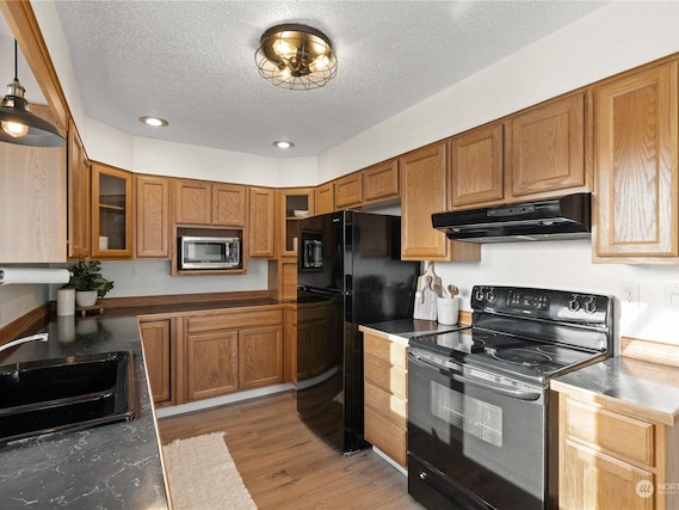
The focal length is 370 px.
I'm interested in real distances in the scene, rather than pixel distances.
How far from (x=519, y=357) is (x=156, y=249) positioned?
3016 mm

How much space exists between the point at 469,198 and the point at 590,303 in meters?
0.81

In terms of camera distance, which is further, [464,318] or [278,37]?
[464,318]

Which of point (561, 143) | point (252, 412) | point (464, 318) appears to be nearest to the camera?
point (561, 143)

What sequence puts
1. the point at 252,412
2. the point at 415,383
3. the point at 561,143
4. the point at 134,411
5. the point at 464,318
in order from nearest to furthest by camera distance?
the point at 134,411, the point at 561,143, the point at 415,383, the point at 464,318, the point at 252,412

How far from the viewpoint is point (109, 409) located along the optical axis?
4.37 feet

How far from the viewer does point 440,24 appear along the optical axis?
171cm

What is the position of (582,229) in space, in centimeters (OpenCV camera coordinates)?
(110, -11, 165)

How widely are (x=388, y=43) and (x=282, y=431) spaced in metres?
2.79

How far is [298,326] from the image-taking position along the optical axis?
313 centimetres

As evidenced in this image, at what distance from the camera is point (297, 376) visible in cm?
317

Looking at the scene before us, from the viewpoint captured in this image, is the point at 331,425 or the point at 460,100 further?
the point at 331,425

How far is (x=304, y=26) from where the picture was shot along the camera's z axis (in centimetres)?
172

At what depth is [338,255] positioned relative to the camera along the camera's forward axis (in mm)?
2584

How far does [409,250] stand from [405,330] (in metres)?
0.56

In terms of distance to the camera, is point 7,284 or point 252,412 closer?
point 7,284

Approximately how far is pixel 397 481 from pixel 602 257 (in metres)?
1.73

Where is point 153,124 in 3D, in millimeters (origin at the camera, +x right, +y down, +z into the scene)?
(-1505, -1052, 2986)

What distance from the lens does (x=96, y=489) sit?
767 millimetres

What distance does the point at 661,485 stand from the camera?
1.15 metres

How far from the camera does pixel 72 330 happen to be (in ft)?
7.85

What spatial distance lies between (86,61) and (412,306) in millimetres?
2543

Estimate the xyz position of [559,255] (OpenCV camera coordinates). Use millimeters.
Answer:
(1198, 0, 1992)
